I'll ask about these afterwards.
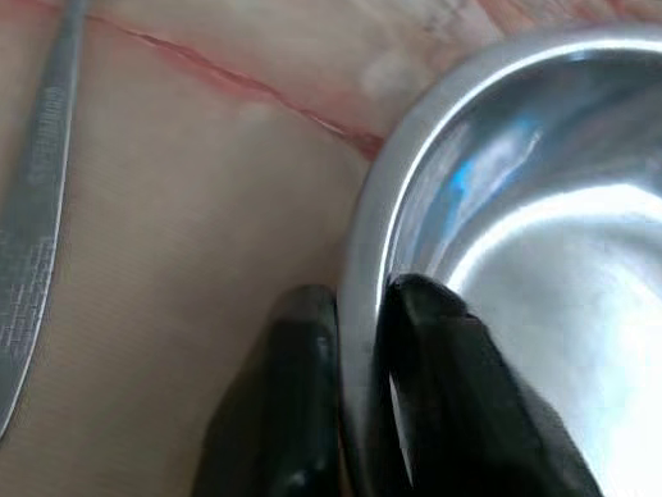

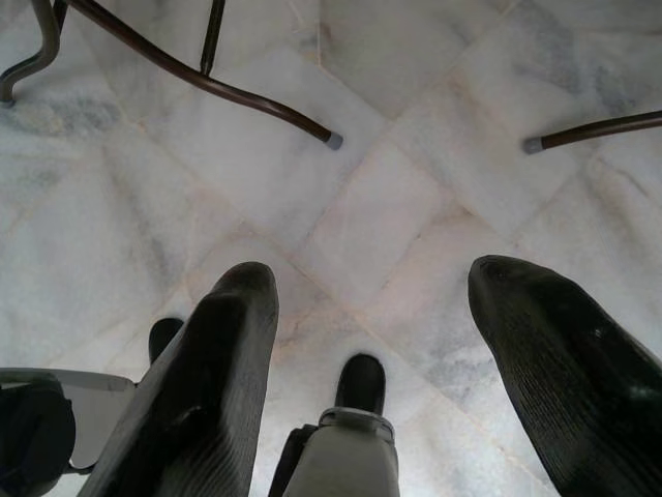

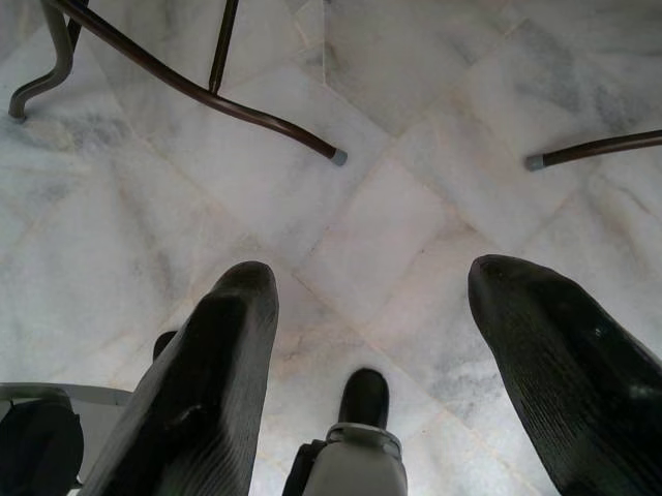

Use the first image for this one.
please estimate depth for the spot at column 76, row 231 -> About 4.4 inches.
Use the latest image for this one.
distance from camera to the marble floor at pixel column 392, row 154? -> About 28.0 inches.
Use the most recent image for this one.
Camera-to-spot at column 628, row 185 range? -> About 26.5 inches.
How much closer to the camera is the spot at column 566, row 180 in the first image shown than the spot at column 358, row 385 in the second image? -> 18.7 inches.
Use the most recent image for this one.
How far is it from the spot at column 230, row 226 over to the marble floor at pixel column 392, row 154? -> About 11.9 inches.
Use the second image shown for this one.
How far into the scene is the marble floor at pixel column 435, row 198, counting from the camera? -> About 26.8 inches.
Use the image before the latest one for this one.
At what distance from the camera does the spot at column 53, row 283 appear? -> About 27.9 inches.
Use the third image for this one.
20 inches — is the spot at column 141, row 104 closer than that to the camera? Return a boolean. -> False
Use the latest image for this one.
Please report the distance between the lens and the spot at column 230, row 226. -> About 27.8 inches.
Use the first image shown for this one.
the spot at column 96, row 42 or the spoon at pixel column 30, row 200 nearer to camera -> The spoon at pixel column 30, row 200.
